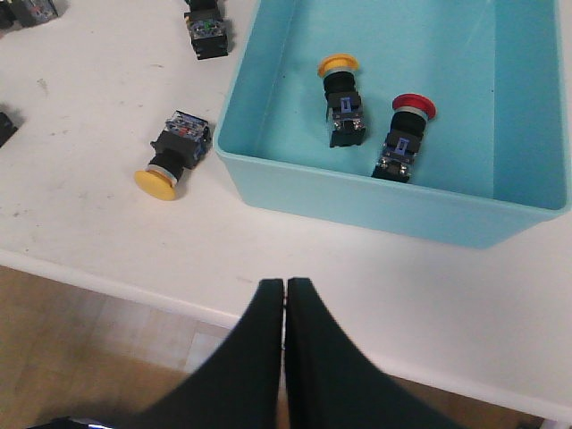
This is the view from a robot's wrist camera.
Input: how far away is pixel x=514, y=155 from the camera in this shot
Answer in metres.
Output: 0.366
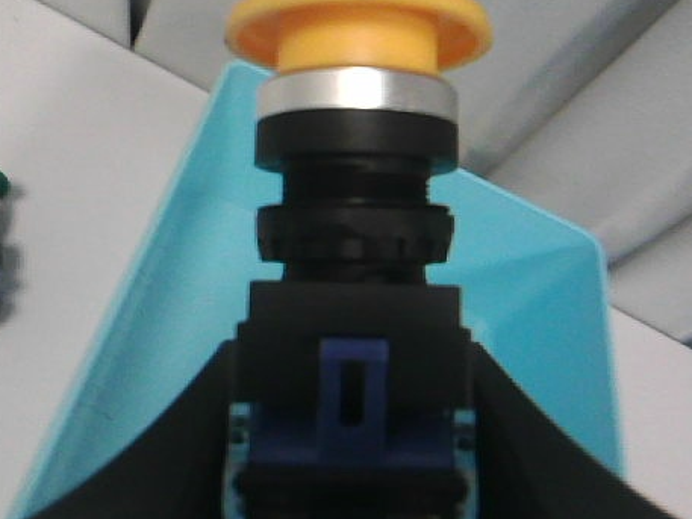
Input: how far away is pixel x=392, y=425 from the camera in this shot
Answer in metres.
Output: 0.093
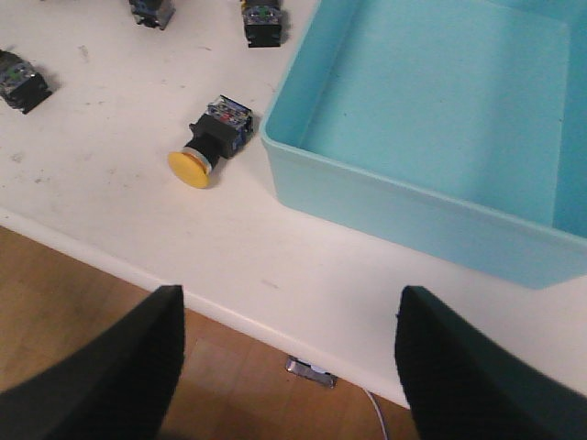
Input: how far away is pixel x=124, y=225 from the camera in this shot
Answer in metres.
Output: 0.360
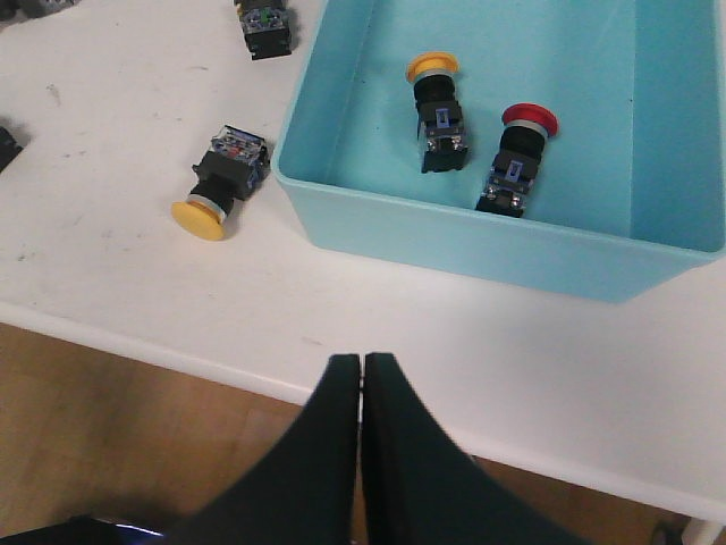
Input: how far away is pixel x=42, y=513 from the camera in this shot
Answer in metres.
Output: 1.006
